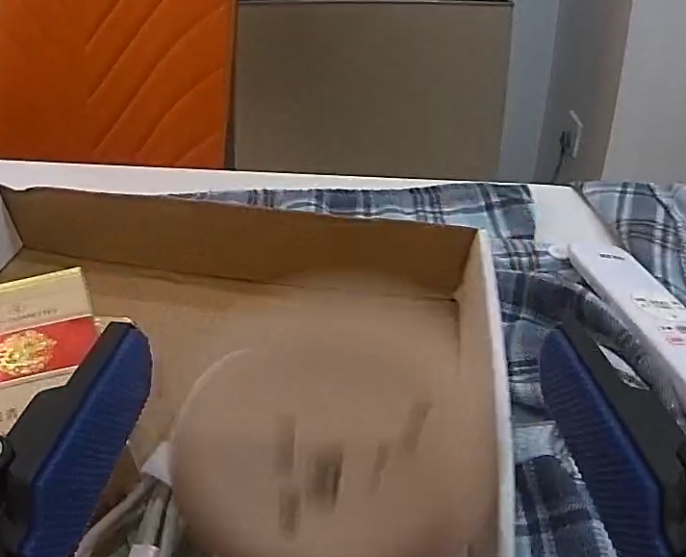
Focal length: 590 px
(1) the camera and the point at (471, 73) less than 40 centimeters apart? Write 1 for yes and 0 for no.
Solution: 0
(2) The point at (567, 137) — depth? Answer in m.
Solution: 1.297
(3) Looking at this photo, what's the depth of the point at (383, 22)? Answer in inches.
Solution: 34.8
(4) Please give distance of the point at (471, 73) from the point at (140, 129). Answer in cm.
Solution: 60.6
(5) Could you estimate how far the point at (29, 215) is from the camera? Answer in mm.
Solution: 270
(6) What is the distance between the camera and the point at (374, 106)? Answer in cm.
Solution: 97.6
